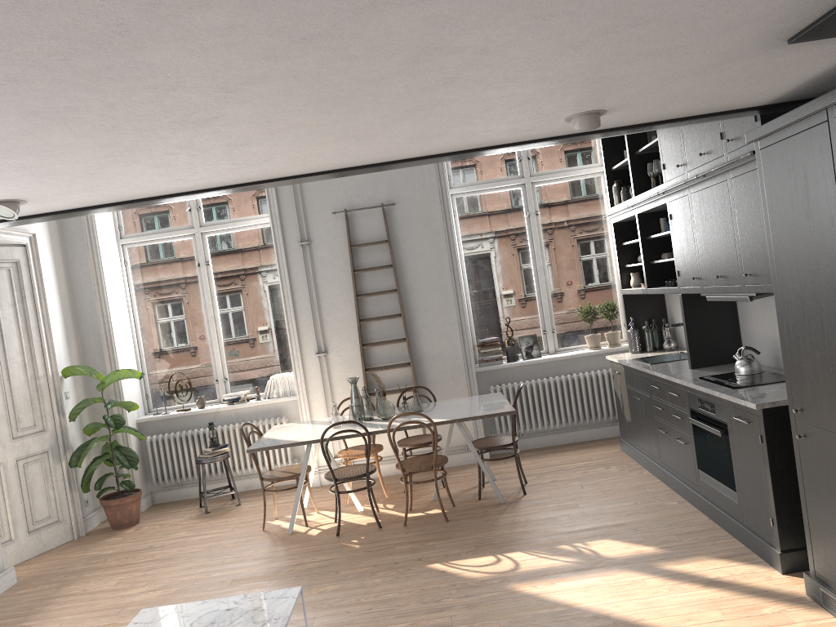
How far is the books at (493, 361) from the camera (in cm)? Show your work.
Endpoints: (478, 363), (504, 360)
Physical size: about 28.1 cm
Apparent size = sqrt((504 - 478)^2 + (363 - 360)^2) = 26 px
Focal length: about 720 px
Distance = focal length * physical size / apparent size = 720 * 28.1 / 26 = 778.2 cm
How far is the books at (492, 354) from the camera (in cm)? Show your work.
Endpoints: (477, 354), (503, 354)
Physical size: about 27.8 cm
Apparent size = 503 - 477 = 26 px
Distance = focal length * physical size / apparent size = 720 * 27.8 / 26 = 769.8 cm
